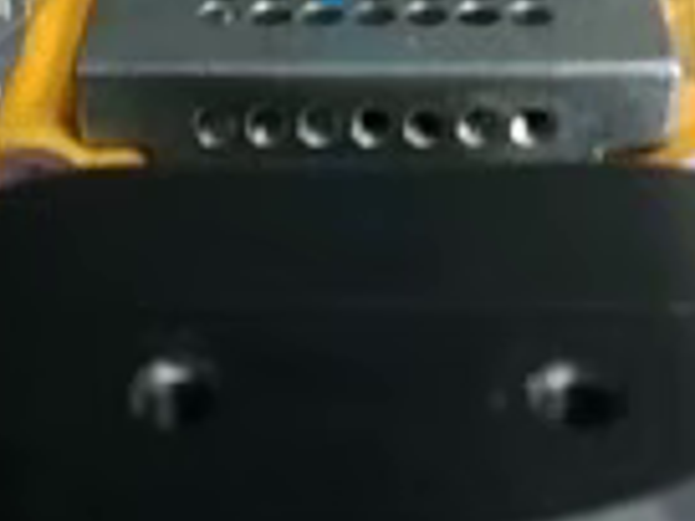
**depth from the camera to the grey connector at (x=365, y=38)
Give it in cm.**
Its depth is about 12.2 cm.

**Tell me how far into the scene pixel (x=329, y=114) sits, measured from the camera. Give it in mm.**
The camera is 122 mm from pixel (x=329, y=114).

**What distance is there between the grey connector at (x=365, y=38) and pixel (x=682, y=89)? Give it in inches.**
1.0 in or so.

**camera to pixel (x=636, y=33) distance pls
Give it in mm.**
It's roughly 122 mm from the lens.

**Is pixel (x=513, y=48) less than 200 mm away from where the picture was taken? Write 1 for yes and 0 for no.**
1

